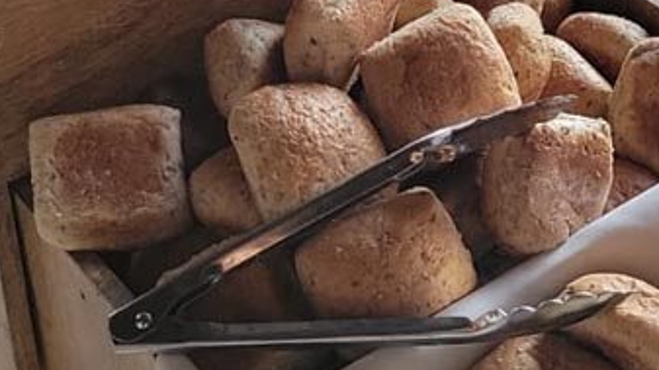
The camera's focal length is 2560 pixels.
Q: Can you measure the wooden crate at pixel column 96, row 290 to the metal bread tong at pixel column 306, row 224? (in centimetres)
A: Just about 12.7 cm.
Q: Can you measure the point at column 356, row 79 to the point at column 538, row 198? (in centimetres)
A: Just about 12.7 cm.
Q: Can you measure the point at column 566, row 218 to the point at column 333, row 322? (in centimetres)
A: Just about 13.5 cm.
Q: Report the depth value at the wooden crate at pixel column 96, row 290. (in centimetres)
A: Depth: 128.3 cm.
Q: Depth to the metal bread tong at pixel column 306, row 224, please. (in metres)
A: 1.231 m or so.
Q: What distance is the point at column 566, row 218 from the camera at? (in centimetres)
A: The depth is 128.1 cm.
